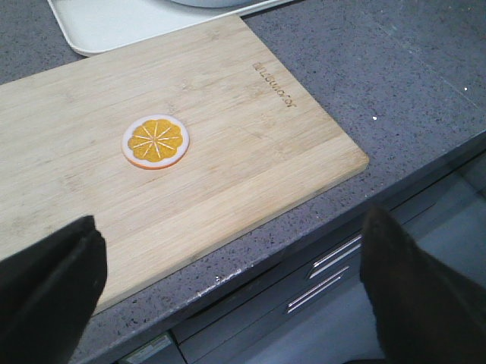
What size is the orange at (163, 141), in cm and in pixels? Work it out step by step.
Physical size: about 5.6 cm
Endpoints: (122, 141), (188, 141)
Size in pixels = 188 - 122 = 66 px
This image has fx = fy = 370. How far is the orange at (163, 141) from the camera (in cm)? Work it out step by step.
Depth = focal length * physical size / size in pixels = 370 * 5.6 / 66 = 31.4 cm
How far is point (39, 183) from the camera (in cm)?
29.9
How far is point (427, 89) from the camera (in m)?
0.395
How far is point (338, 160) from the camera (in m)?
0.327
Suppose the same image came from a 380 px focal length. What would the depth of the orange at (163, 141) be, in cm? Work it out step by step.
Depth = focal length * physical size / size in pixels = 380 * 5.6 / 66 = 32.2 cm
